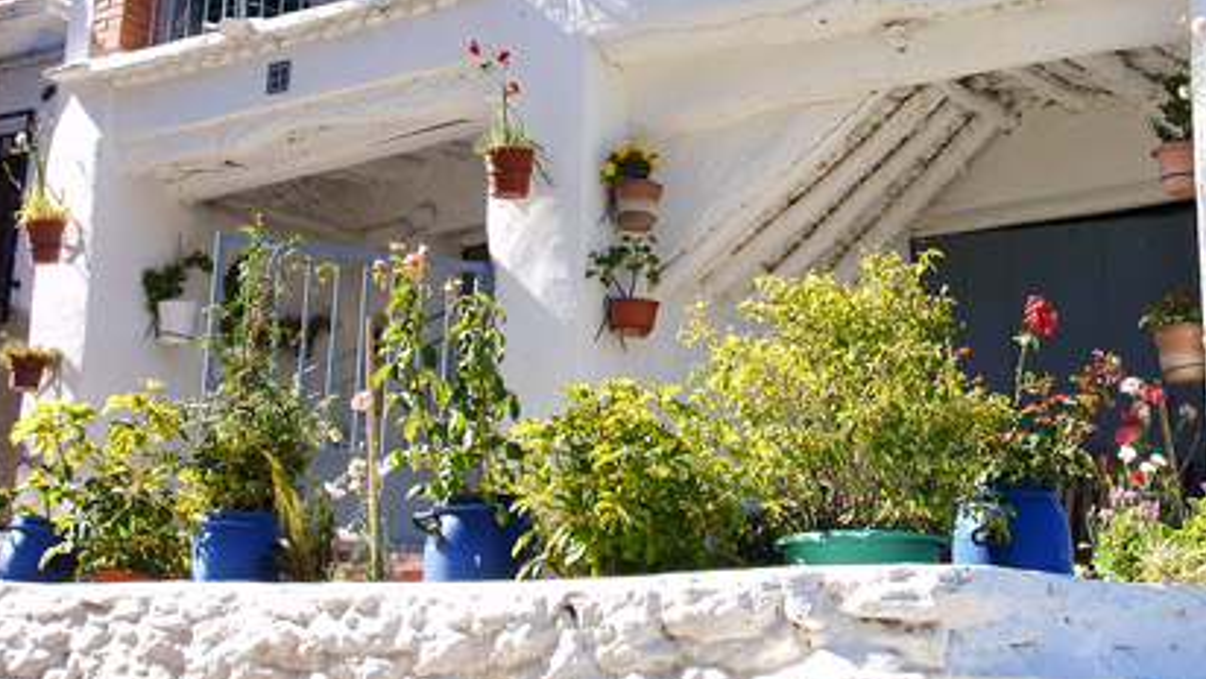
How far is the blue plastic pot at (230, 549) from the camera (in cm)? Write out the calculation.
Edges: (192, 550), (281, 550)
Actual size ≈ 33.0 cm
Apparent size = 281 − 192 = 89 px
Focal length ≈ 1830 px
Depth = focal length × actual size / apparent size = 1830 × 33.0 / 89 = 678.5 cm
